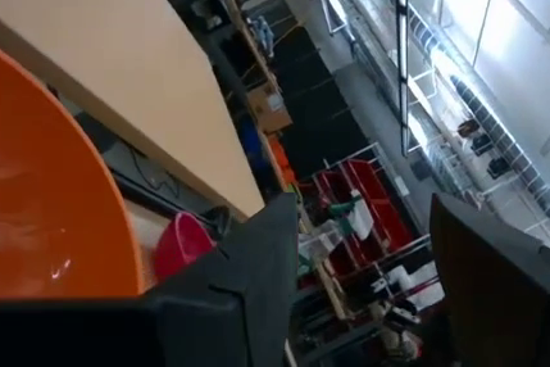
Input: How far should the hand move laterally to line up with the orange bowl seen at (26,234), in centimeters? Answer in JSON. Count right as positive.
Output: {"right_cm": -20.4}
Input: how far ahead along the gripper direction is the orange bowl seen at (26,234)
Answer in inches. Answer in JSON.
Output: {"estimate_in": 5.0}
